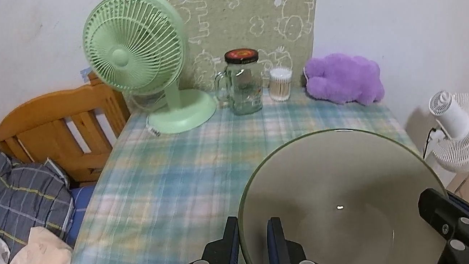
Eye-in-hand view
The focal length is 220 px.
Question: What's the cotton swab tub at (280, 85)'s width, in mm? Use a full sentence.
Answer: The true width of the cotton swab tub at (280, 85) is 54 mm.

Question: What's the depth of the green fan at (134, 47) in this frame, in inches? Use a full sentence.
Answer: Looking through the camera, the green fan at (134, 47) is about 11.1 in away.

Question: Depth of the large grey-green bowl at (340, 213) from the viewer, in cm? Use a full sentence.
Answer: From where the picture was taken, the large grey-green bowl at (340, 213) is about 15.5 cm away.

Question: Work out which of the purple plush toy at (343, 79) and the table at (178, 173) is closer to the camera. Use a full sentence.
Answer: Comparing the purple plush toy at (343, 79) with the table at (178, 173), the nearer to the camera is the table.

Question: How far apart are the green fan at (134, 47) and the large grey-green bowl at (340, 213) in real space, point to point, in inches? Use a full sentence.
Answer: The direct distance between the green fan at (134, 47) and the large grey-green bowl at (340, 213) works out to 14.2 in.

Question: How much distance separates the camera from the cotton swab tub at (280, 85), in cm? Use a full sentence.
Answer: Along the camera's viewing axis, the cotton swab tub at (280, 85) is 50.6 cm out.

